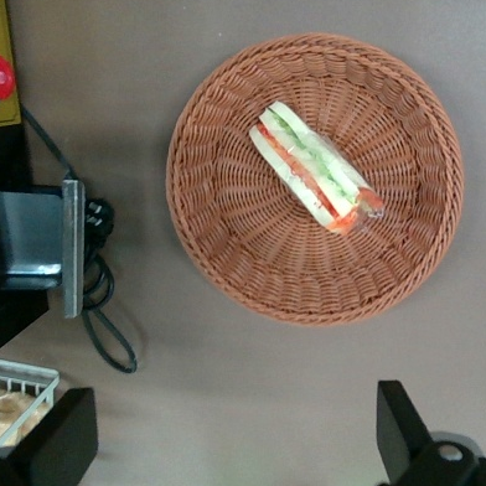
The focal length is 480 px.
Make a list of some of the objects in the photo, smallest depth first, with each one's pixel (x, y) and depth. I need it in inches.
wrapped sandwich: [327, 185], 16.0 in
brown wicker basket: [238, 223], 21.1 in

